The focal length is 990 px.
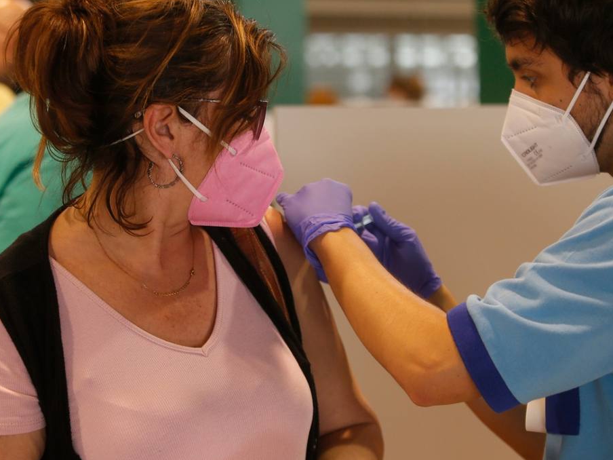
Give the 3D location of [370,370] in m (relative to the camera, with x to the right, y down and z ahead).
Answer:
(0.13, 0.29, 2.08)

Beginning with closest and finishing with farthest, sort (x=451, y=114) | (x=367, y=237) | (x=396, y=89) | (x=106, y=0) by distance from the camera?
(x=106, y=0) < (x=367, y=237) < (x=451, y=114) < (x=396, y=89)

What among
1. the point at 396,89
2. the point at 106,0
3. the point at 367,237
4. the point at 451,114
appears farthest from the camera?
the point at 396,89

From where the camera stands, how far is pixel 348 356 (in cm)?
206

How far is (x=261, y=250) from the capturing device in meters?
1.62

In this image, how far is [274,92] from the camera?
1636mm

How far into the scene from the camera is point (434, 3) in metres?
7.19

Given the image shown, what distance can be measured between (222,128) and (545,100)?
50cm

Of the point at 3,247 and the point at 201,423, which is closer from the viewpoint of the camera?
the point at 201,423

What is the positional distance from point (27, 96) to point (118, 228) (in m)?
0.72

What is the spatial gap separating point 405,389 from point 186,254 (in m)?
0.43

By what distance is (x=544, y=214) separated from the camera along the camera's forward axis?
2158 millimetres

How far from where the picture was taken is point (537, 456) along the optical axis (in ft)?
5.73

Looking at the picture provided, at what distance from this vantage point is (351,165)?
201cm

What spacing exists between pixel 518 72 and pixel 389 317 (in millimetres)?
459

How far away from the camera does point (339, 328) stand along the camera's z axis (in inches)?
79.6

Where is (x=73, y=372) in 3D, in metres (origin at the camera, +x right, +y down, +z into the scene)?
(-0.33, 0.20, 1.37)

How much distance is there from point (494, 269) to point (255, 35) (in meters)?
0.89

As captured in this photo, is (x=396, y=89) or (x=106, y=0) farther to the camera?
(x=396, y=89)

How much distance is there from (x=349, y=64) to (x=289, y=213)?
5.47 meters

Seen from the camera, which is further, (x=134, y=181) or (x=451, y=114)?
(x=451, y=114)

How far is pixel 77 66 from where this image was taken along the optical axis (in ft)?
4.50

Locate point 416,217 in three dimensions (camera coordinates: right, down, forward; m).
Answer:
(0.23, -0.03, 2.08)
